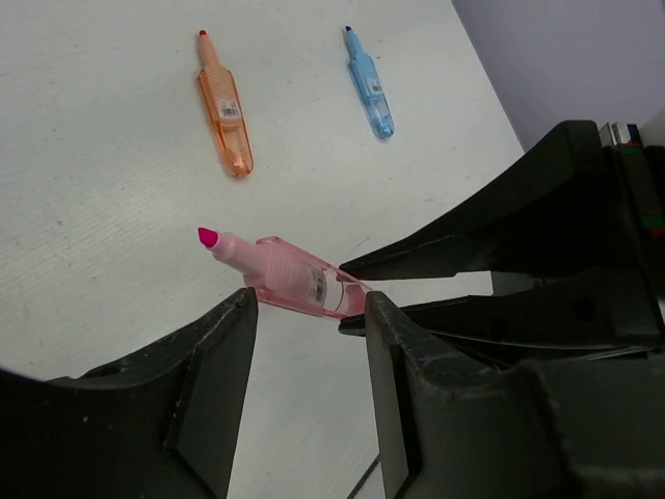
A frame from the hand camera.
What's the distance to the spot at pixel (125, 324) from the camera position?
I'd say 25.9 cm.
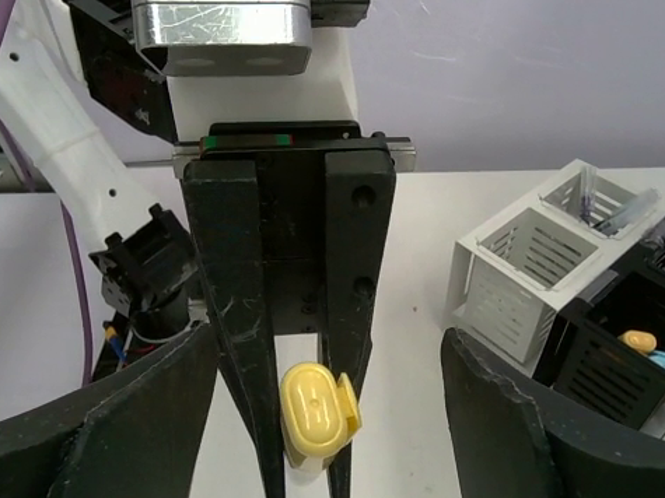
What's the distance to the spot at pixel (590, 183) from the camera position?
I'd say 53.9 cm.
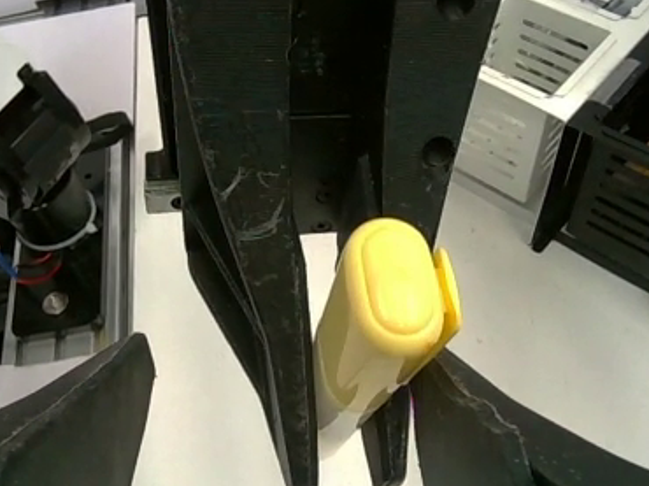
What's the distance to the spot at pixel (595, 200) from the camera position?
I'd say 45.3 cm.
